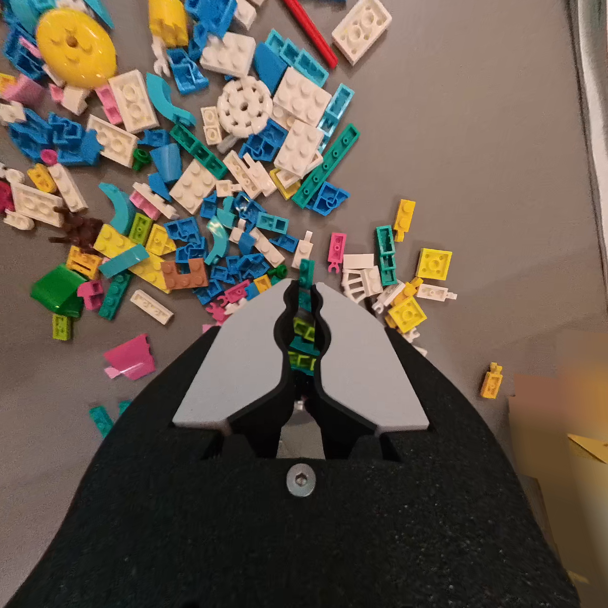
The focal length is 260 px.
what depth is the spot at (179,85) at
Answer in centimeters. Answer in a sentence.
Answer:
The spot at (179,85) has a depth from the camera of 12.7 centimeters.
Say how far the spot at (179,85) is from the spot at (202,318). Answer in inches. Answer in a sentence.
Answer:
From the spot at (179,85) to the spot at (202,318) it is 4.8 inches.
